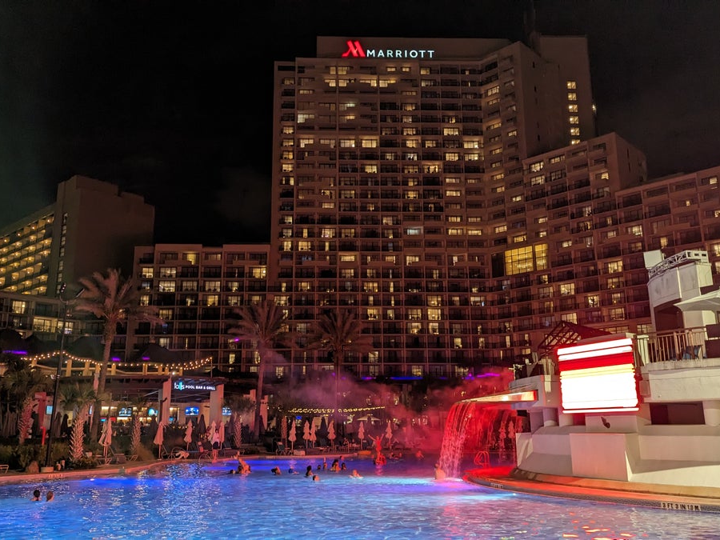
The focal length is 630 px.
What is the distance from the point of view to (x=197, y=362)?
226ft

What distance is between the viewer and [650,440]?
20973 millimetres

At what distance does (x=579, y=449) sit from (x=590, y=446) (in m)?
0.59

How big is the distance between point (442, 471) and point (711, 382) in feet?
45.6

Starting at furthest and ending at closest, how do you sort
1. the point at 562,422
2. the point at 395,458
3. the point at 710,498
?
the point at 395,458 → the point at 562,422 → the point at 710,498

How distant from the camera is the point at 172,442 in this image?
4564 cm

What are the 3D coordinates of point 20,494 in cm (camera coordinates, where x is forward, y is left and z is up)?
(2394, 1290, -854)

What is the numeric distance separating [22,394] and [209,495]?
75.4 ft

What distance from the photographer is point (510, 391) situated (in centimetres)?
2866

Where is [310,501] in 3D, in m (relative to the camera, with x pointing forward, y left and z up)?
(22.86, 1.82, -8.39)

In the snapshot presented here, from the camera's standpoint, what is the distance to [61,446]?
3317 centimetres

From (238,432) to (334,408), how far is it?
24.9 meters

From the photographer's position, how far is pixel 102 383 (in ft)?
146

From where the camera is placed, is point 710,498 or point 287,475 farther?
point 287,475

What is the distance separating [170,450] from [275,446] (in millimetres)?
8525

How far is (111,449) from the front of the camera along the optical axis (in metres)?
37.8

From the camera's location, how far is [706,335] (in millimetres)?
21111

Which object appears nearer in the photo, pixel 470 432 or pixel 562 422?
pixel 562 422

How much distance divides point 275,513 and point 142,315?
120ft

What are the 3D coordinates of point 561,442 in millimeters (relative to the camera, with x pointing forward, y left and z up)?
(24381, -7787, -6691)

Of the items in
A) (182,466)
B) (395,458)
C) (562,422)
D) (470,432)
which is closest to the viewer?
(562,422)

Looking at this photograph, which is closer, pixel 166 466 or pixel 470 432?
pixel 166 466

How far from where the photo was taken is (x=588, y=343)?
2263 centimetres
